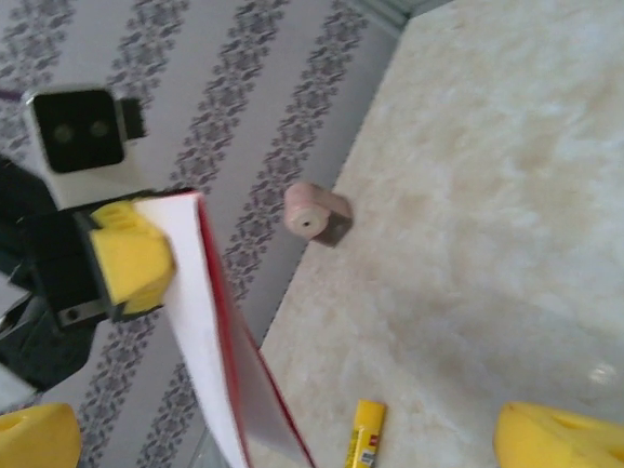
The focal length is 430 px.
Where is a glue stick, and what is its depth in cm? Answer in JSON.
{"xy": [364, 440], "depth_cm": 39.3}
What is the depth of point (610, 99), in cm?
31.0
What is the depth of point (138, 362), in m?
0.761
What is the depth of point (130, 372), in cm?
76.2
